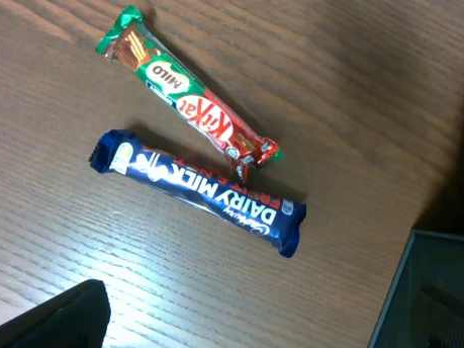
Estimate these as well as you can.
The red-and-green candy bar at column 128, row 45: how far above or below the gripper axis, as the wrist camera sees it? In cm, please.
5.9 up

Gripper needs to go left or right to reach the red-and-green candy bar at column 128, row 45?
left

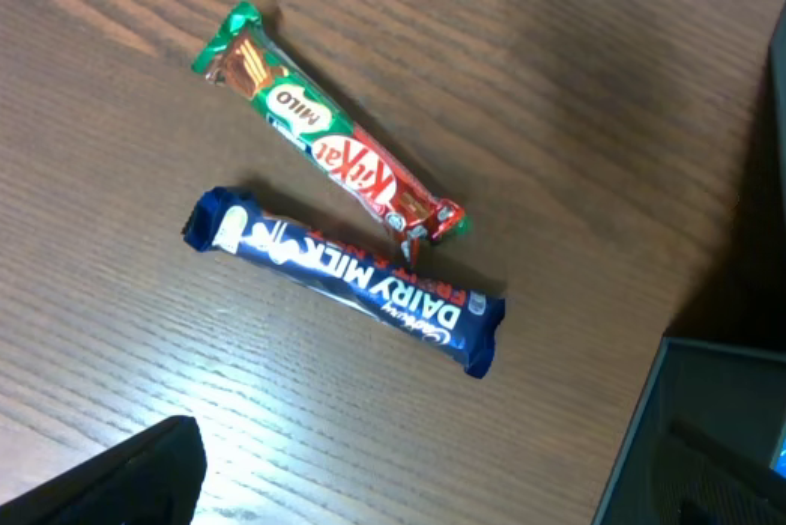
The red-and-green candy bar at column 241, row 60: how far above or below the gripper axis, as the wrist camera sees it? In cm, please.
6.2 up

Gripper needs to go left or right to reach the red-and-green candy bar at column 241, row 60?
left

